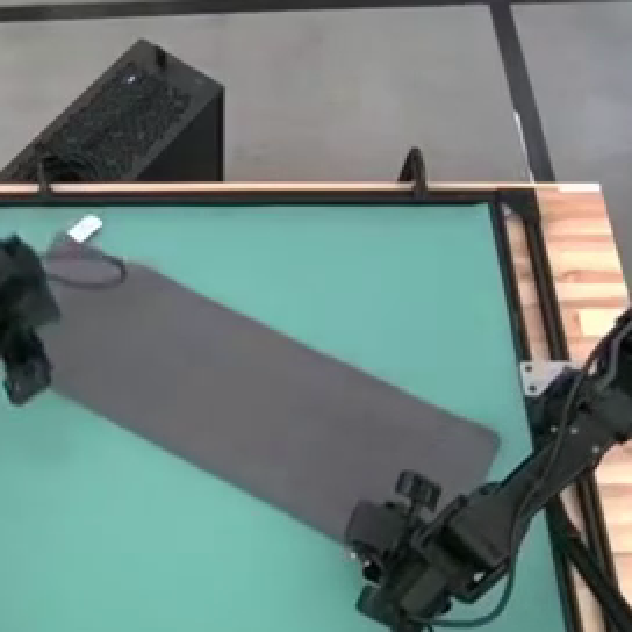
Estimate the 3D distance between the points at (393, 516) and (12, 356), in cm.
49.4
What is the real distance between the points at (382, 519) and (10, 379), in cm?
46.9
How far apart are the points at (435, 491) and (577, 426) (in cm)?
28.8
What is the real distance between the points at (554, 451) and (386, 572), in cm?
29.9
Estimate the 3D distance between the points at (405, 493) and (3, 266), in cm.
54.6
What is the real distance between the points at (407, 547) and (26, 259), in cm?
54.1
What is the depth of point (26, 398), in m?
0.893
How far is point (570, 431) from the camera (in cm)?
66.5
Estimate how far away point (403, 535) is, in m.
0.849
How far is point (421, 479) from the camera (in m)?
0.914
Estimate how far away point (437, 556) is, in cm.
75.4
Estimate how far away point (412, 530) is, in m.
0.843
